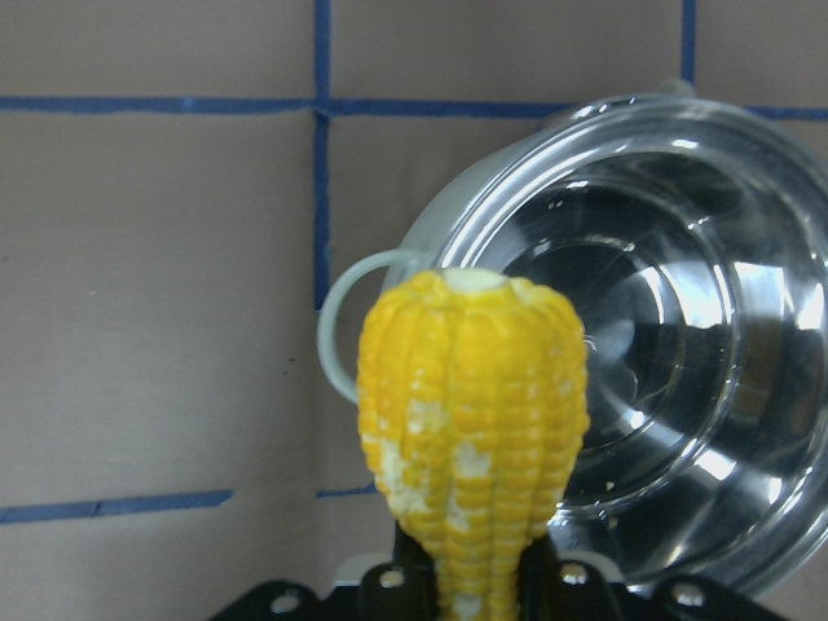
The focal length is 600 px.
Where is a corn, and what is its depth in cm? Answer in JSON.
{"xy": [472, 374], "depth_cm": 11.5}
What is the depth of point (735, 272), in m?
0.35
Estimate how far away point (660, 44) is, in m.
0.40
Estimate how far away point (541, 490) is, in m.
0.12
